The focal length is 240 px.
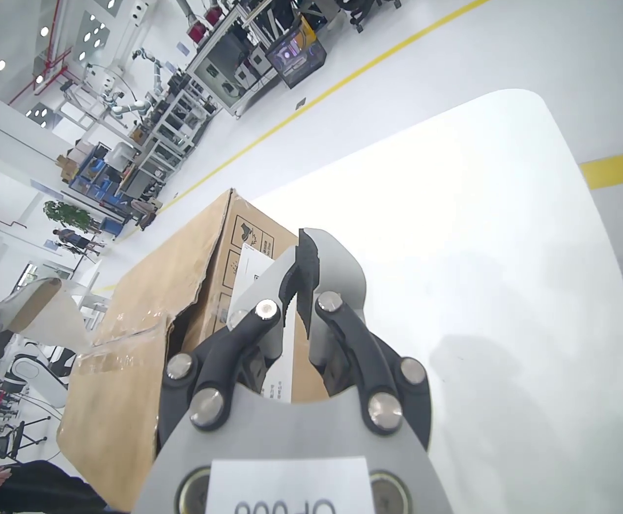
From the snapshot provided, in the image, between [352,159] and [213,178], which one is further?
[213,178]

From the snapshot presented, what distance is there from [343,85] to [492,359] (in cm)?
214.0

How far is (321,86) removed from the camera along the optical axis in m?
1.992

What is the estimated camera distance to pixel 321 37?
2.555 m

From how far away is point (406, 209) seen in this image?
274 millimetres

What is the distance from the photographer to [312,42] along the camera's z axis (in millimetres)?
2078

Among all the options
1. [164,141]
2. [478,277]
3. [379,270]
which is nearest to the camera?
[478,277]

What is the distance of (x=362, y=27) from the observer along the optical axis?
6.485 feet

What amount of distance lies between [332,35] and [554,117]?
8.482ft

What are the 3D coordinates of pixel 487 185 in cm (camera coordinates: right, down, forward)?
(17.4, -7.0, 22.6)

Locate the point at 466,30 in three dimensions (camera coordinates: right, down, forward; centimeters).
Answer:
(89.1, -129.7, 119.1)

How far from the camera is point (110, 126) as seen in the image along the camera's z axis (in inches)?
155.90

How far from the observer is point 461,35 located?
120.2 centimetres

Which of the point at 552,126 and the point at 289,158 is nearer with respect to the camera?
the point at 552,126

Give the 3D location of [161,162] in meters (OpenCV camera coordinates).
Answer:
(-2.785, -1.755, 4.153)

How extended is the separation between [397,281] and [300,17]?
9.286ft

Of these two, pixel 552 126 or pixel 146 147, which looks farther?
pixel 146 147

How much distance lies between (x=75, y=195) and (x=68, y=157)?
0.773 meters

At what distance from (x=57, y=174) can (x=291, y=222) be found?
683.8 cm

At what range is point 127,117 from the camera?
4.183 m

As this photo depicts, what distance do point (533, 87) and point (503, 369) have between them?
1267mm

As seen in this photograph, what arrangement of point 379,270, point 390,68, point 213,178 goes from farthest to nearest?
point 213,178, point 390,68, point 379,270

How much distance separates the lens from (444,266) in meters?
0.224
